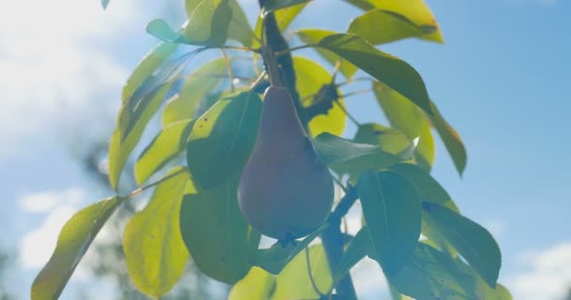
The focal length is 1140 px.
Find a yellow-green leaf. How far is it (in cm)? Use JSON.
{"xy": [158, 238], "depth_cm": 86.6}
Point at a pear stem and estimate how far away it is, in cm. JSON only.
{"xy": [271, 66], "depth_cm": 77.8}
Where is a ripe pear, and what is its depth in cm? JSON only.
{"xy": [285, 175], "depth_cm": 67.7}
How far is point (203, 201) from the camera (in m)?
0.786
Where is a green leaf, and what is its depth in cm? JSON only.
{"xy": [140, 114], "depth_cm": 76.3}
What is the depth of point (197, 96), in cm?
96.0
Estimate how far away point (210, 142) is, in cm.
74.6
